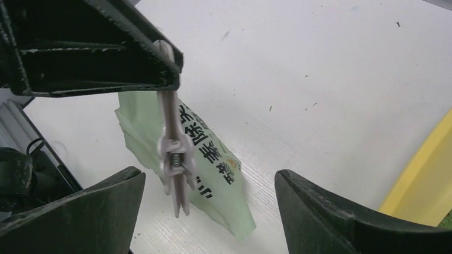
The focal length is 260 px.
How far off is the white clip at pixel [175, 145] from whoever took this picture (centimetres)? Reply in plain English.
The distance between the lens and the white clip at pixel [175, 145] is 17.2 centimeters.
Where does the white clip at pixel [175, 145] sit, left or right, with respect to the gripper? Reply in plain English.
To reach the white clip at pixel [175, 145], the hand has to go left.
